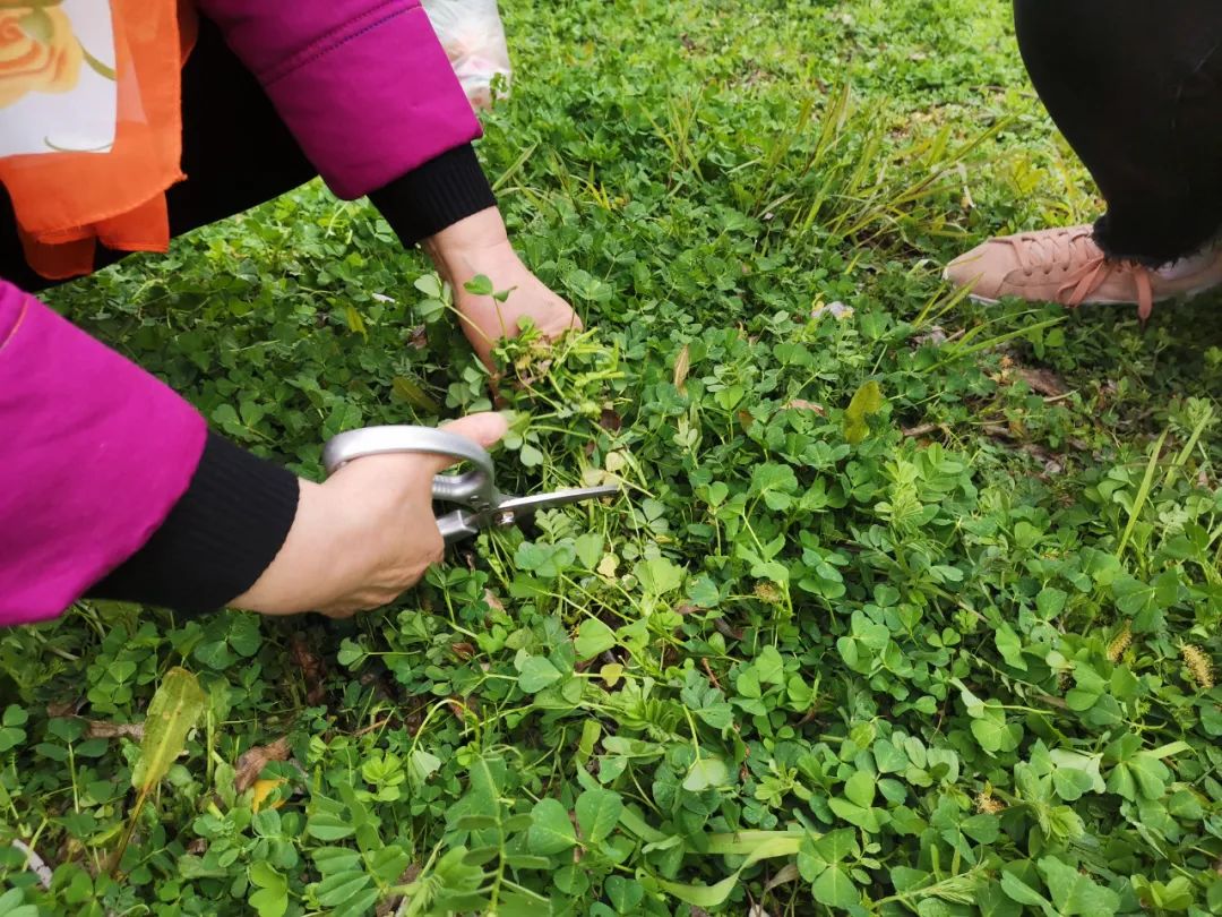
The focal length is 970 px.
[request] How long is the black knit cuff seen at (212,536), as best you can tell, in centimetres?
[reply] 8.4 cm
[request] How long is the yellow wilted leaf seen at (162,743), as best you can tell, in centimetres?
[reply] 10.6 cm
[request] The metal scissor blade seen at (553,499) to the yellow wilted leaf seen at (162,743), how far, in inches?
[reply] 9.1 in
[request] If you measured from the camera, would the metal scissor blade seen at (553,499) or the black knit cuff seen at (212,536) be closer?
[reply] the black knit cuff
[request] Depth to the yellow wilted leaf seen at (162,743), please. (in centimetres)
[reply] 46.9 cm
